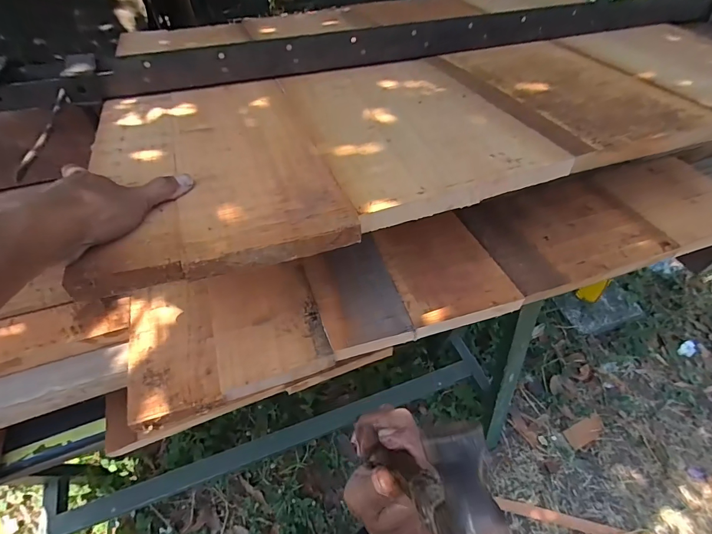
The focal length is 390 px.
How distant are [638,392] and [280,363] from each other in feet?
5.004

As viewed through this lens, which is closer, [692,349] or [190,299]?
[190,299]

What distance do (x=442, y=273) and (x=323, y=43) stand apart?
0.397 metres

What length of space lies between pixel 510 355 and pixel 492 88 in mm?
632

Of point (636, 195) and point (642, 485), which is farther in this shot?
point (642, 485)

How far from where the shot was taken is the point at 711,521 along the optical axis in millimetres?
1162

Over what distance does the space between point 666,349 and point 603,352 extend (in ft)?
0.865

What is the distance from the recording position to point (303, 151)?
16.30 inches

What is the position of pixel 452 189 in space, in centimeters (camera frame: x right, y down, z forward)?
(8.9, -7.1, 35.8)

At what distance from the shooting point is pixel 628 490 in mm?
1208

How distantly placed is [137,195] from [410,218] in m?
0.233

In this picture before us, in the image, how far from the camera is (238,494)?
118.9cm

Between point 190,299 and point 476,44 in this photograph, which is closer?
point 190,299

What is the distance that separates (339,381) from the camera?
1.325m

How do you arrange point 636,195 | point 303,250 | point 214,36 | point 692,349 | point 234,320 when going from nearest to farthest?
1. point 303,250
2. point 234,320
3. point 636,195
4. point 214,36
5. point 692,349

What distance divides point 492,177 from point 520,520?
3.950 ft

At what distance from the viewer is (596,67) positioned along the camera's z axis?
0.566 meters

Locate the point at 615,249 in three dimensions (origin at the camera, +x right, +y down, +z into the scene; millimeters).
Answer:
(347, -24, 521)

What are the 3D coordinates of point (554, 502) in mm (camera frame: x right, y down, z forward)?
(609, 721, 1193)

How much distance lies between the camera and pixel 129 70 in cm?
51.4

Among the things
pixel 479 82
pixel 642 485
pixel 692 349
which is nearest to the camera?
pixel 479 82

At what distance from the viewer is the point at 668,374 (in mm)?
1457

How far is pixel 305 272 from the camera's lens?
498mm
